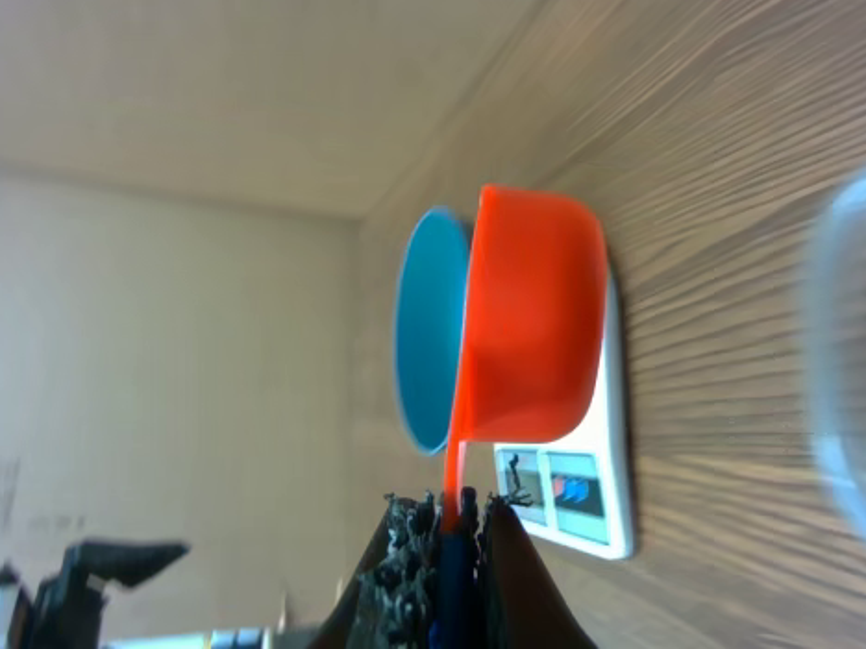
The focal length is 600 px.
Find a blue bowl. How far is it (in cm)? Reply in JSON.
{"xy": [433, 276], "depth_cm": 47.8}
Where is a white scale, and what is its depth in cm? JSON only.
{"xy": [574, 470], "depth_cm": 38.3}
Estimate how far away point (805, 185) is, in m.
0.264
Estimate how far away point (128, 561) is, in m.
0.483
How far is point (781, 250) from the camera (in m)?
0.274
